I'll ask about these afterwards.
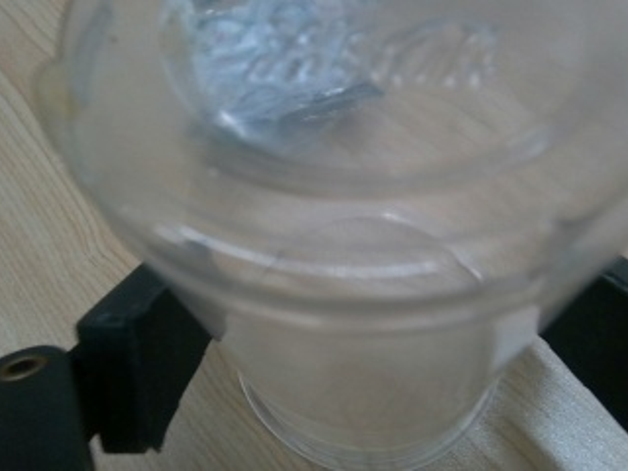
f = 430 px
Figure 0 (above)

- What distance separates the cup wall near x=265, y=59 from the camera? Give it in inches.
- 5.7 inches.
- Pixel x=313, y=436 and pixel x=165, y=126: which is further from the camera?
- Pixel x=165, y=126.
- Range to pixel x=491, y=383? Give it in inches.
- 3.6 inches.
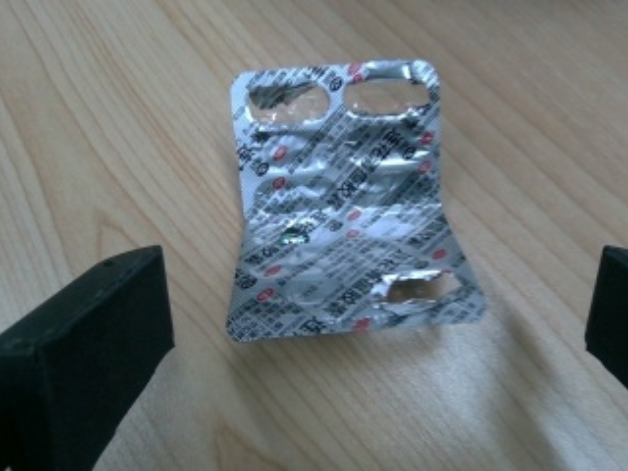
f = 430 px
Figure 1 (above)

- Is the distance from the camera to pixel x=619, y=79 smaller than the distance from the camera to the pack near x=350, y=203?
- No.
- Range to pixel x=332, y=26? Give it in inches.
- 6.4 inches.
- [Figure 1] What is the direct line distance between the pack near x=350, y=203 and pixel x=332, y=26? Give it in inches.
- 3.2 inches.
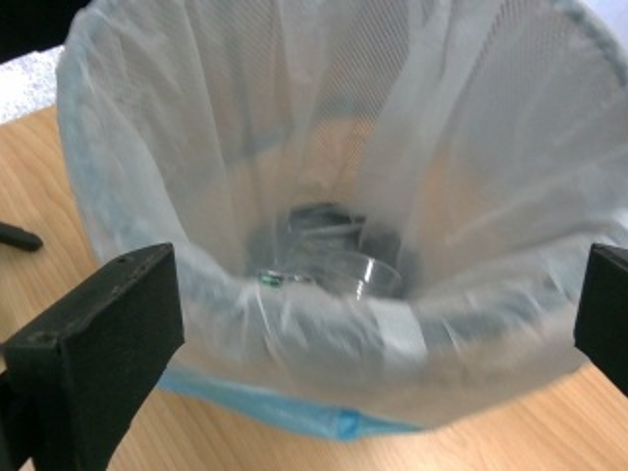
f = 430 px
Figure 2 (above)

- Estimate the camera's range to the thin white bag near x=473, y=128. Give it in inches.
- 10.4 inches.
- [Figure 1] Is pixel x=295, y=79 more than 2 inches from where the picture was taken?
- Yes.
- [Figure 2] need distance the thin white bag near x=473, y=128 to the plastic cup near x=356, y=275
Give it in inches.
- 6.9 inches.
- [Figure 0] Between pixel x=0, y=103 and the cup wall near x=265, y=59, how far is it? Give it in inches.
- 4.2 inches.
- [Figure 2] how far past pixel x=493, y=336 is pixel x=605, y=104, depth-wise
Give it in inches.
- 2.5 inches.
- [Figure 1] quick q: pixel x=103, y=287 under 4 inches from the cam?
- Yes.
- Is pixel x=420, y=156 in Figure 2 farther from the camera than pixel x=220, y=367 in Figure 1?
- Yes.
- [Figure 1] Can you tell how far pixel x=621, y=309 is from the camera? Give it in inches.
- 3.1 inches.
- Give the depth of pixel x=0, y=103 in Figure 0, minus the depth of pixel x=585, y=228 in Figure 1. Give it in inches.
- 1.9 inches.
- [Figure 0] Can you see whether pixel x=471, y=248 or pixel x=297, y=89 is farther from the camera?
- Pixel x=297, y=89.
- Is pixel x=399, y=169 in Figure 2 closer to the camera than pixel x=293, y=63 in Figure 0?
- No.
